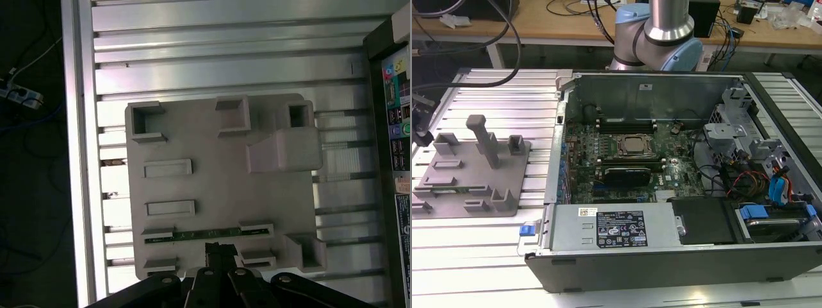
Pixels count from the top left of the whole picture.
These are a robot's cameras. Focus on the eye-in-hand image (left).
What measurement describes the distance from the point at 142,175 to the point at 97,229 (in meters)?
0.091

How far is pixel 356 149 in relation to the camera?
12.33 inches

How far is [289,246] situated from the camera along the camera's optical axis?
0.942 feet

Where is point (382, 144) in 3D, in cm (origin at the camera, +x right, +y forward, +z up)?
(21.1, 29.6, 1.6)

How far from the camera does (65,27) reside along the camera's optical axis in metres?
0.311

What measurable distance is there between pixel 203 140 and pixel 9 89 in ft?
3.955

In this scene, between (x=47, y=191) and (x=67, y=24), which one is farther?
(x=47, y=191)

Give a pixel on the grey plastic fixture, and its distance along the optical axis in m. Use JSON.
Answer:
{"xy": [217, 167], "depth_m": 0.301}

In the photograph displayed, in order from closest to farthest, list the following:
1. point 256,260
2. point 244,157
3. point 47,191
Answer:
point 256,260 → point 244,157 → point 47,191

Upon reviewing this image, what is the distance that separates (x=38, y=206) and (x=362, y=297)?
123.4cm

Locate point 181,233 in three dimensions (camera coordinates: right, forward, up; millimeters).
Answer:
(-26, 294, -87)

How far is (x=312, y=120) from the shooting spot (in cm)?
26.9

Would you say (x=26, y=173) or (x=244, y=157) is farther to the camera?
(x=26, y=173)

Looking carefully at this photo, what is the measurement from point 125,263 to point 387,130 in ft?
1.146

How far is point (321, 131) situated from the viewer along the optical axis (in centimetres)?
31.4

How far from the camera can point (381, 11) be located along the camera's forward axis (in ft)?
1.048

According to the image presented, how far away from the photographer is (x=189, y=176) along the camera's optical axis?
30.0cm

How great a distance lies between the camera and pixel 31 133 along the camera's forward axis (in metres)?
1.129
